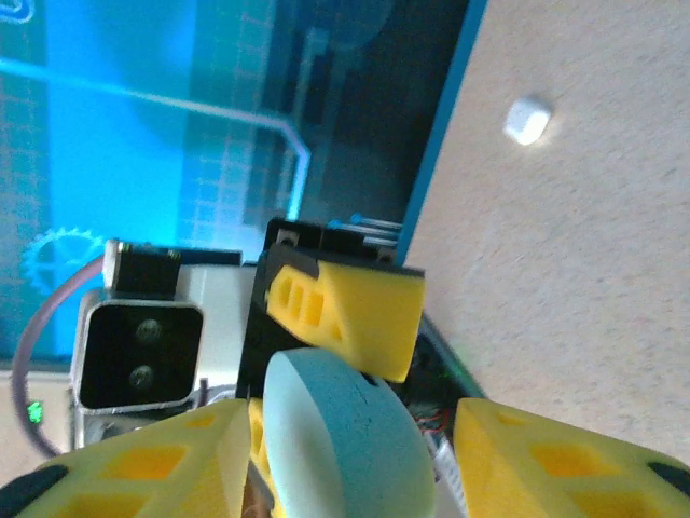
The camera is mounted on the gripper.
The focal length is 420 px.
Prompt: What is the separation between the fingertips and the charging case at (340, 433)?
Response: Around 1.0cm, I'd say.

